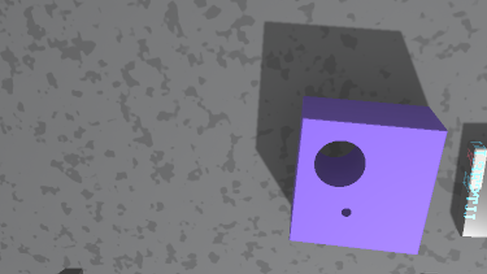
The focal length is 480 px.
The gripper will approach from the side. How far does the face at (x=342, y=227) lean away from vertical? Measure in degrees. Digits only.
90
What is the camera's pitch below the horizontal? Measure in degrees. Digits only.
68
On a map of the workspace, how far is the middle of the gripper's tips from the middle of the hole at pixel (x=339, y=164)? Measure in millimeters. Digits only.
45
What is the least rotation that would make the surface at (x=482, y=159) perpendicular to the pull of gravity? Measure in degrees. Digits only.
1
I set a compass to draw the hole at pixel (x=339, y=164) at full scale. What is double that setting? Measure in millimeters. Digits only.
30
